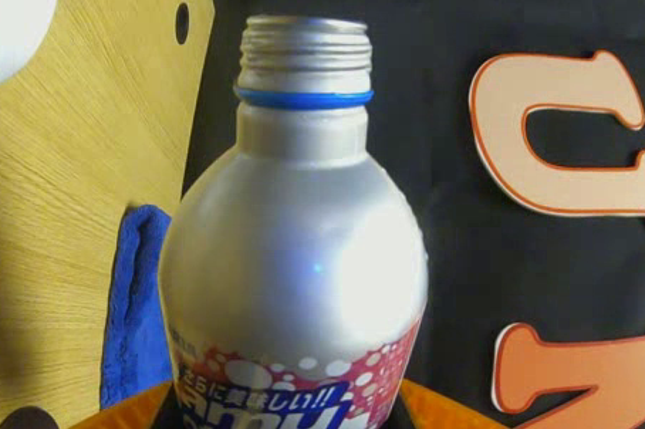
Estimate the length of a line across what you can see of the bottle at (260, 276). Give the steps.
Physical size ≈ 5.7 cm
Edge pixels: (159, 276), (425, 276)
Size in pixels = 425 - 159 = 266 px
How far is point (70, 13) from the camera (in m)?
0.317
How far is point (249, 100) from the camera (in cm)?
8.9
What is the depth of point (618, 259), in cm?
44.7
